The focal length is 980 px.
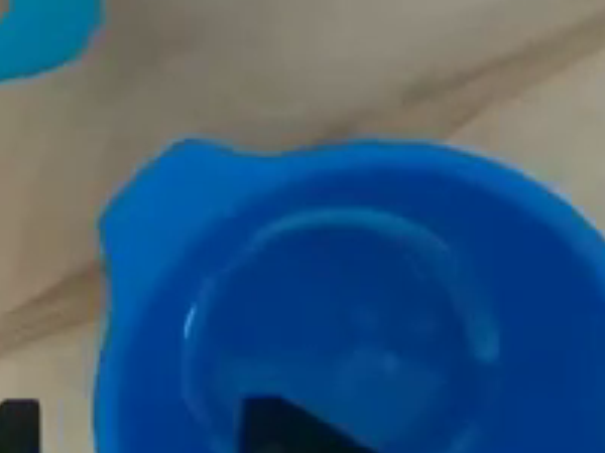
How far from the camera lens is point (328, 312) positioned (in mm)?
131

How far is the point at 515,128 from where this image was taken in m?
0.152

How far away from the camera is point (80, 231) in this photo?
14.5 centimetres

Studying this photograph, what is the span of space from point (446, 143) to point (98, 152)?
50mm

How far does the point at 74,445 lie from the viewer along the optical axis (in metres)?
0.150

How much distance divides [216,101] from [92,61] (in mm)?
19

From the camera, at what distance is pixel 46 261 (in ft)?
0.475

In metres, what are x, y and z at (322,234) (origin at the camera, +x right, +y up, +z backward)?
(0.002, -0.001, -0.129)

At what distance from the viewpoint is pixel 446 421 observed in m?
0.133

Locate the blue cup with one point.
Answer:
[388,433]

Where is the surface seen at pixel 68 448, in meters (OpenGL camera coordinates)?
(-0.037, -0.035, -0.150)

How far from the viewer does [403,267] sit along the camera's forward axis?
130mm

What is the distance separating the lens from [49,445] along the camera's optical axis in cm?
15.0

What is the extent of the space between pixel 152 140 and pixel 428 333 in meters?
0.047
